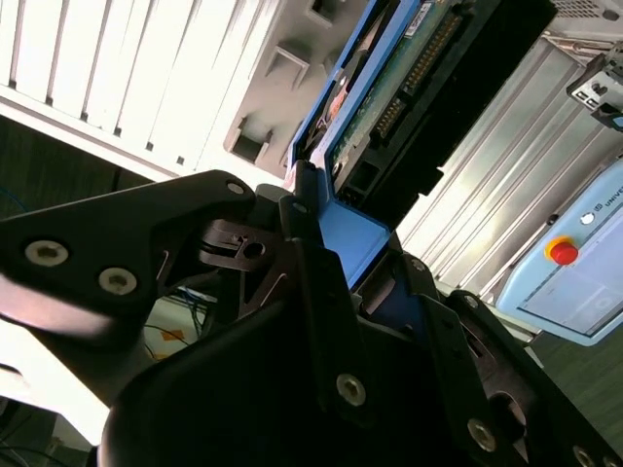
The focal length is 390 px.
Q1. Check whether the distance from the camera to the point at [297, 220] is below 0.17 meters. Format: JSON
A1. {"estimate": true}

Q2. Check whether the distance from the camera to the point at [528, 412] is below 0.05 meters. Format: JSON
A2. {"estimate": false}

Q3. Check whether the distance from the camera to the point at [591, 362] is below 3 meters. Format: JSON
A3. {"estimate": true}

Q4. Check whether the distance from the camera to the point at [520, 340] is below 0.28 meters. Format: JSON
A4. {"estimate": false}

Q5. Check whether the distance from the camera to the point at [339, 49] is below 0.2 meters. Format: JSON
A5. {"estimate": false}

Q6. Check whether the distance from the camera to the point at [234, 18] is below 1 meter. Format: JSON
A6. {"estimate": true}

